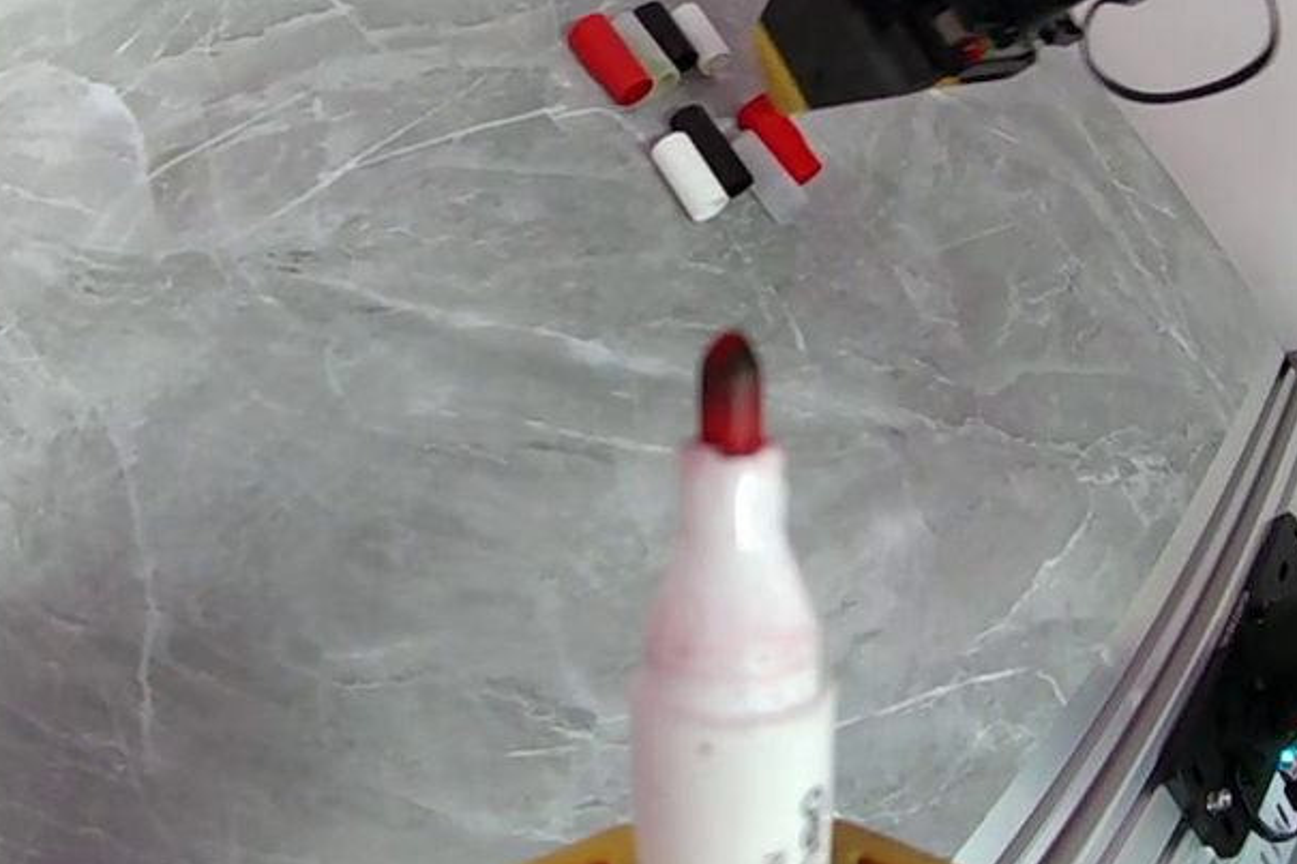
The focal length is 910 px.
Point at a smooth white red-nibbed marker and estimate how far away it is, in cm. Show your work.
Pixel: (734, 693)
Edge pixels: (633, 688), (830, 688)
Size in the image = 830 - 633 = 197 px
Physical size: about 1.7 cm
Depth = focal length * physical size / size in the image = 910 * 1.7 / 197 = 7.9 cm
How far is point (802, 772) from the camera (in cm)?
7.3
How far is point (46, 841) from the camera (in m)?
0.15
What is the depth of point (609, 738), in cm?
23.4
